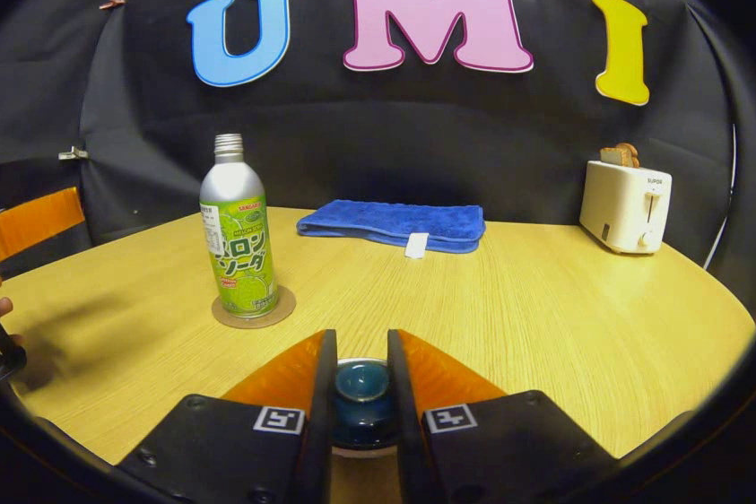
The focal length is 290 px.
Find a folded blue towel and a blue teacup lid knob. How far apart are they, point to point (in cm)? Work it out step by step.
Folded blue towel: pixel (395, 224), depth ≈ 57.5 cm
Blue teacup lid knob: pixel (361, 387), depth ≈ 9.3 cm
Gap in the image plane ≈ 8.6 cm
Depth gap = 57.5 - 9.3 = 48.2 cm
Distance = √(gap in the image plane² + depth gap²) = √(8.6² + 48.2²) = 49.0 cm
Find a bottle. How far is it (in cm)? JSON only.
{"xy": [238, 238], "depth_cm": 25.1}
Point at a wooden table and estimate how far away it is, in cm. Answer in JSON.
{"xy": [547, 310], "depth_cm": 26.2}
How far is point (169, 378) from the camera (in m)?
0.162
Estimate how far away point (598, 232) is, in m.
0.435
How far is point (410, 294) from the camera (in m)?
0.337
